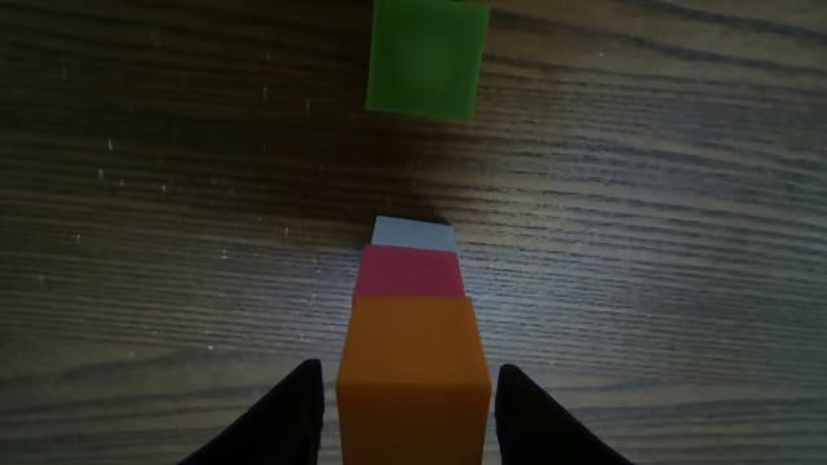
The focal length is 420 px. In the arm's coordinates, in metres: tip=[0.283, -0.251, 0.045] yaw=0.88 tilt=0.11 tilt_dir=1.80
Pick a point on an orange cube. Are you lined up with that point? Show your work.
Orange cube: at (414, 413)
Going straight down, the gripper lands at: (405, 274)
Error right in the image: about 0.002 m
Error up in the image: about 0.013 m (measured parallel to the ground, though from here the point appears below the landing spot)
Image right, in the arm's axes = (cos(yaw), sin(yaw)) = (cos(0.88), sin(0.88)) = (0.637, 0.771)
Image up, in the arm's axes = (-sin(yaw), cos(yaw)) = (-0.771, 0.637)
Move = error right * image right + error up * image up = 0.002 * (0.637, 0.771) + 0.013 * (-0.771, 0.637) = (-0.009, 0.010) m
Target = tip + move = (0.283, -0.251) + (-0.009, 0.010) = (0.274, -0.241) m
Length of the move = sqrt((-0.009)^2 + 0.010^2) = 0.013 m
Lined up (within 0.02 m)? 0.013 < 0.02, so yes
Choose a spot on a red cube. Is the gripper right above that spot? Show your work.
Red cube: at (410, 271)
Going straight down, the gripper lands at: (405, 274)
Error right in the image: about 0.002 m
Error up in the image: about 0.021 m
Image right, in the arm's axes = (cos(yaw), sin(yaw)) = (cos(0.88), sin(0.88)) = (0.637, 0.771)
Image up, in the arm's axes = (-sin(yaw), cos(yaw)) = (-0.771, 0.637)
Move = error right * image right + error up * image up = 0.002 * (0.637, 0.771) + 0.021 * (-0.771, 0.637) = (-0.015, 0.015) m
Target = tip + move = (0.283, -0.251) + (-0.015, 0.015) = (0.268, -0.236) m
Length of the move = sqrt((-0.015)^2 + 0.015^2) = 0.021 m
Lined up (within 0.02 m)? 0.021 >= 0.02, so no
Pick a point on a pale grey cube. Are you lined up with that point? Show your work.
Pale grey cube: at (414, 235)
Going straight down, the gripper lands at: (405, 274)
Error right in the image: about 0.003 m
Error up in the image: about 0.020 m
Image right, in the arm's axes = (cos(yaw), sin(yaw)) = (cos(0.88), sin(0.88)) = (0.637, 0.771)
Image up, in the arm's axes = (-sin(yaw), cos(yaw)) = (-0.771, 0.637)
Move = error right * image right + error up * image up = 0.003 * (0.637, 0.771) + 0.020 * (-0.771, 0.637) = (-0.014, 0.015) m
Target = tip + move = (0.283, -0.251) + (-0.014, 0.015) = (0.269, -0.236) m
Length of the move = sqrt((-0.014)^2 + 0.015^2) = 0.021 m
Lined up (within 0.02 m)? 0.021 >= 0.02, so no
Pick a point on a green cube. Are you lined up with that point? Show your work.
Green cube: at (427, 58)
Going straight down, the gripper lands at: (405, 274)
Error right in the image: about 0.007 m
Error up in the image: about 0.070 m
Image right, in the arm's axes = (cos(yaw), sin(yaw)) = (cos(0.88), sin(0.88)) = (0.637, 0.771)
Image up, in the arm's axes = (-sin(yaw), cos(yaw)) = (-0.771, 0.637)
Move = error right * image right + error up * image up = 0.007 * (0.637, 0.771) + 0.070 * (-0.771, 0.637) = (-0.050, 0.050) m
Target = tip + move = (0.283, -0.251) + (-0.050, 0.050) = (0.233, -0.201) m
Length of the move = sqrt((-0.050)^2 + 0.050^2) = 0.071 m
Lined up (within 0.02 m)? 0.071 >= 0.02, so no
